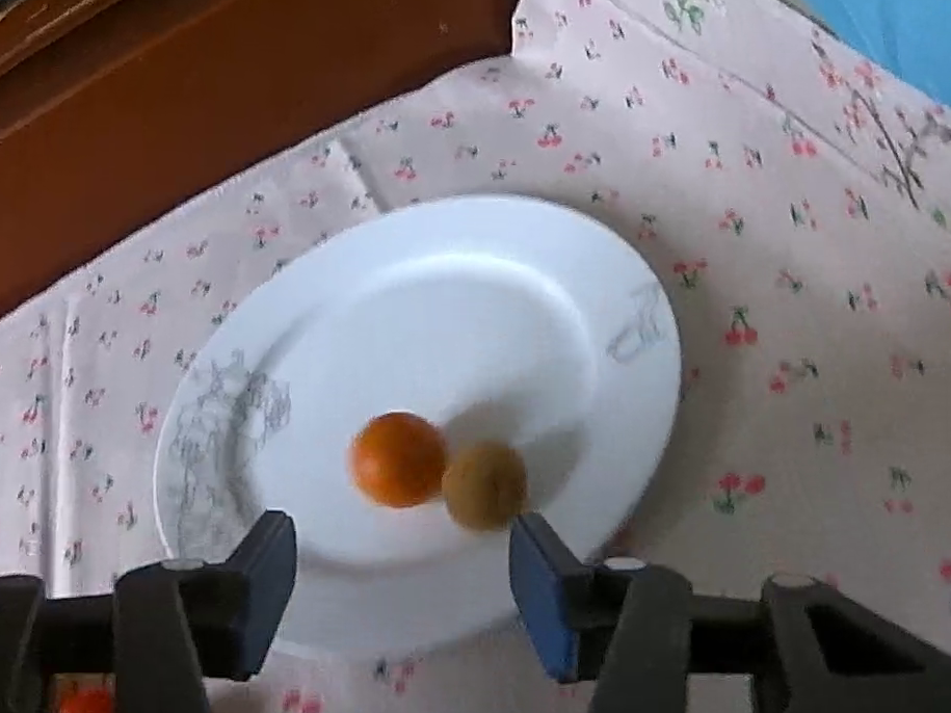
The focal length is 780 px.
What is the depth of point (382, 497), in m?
0.25
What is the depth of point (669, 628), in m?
0.08
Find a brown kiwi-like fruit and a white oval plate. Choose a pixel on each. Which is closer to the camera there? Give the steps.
Brown kiwi-like fruit: pixel (486, 482), depth ≈ 23.2 cm
White oval plate: pixel (514, 322), depth ≈ 29.1 cm
Compare the depths: 23.2 < 29.1
Closer to the camera: brown kiwi-like fruit
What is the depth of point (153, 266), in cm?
42.3
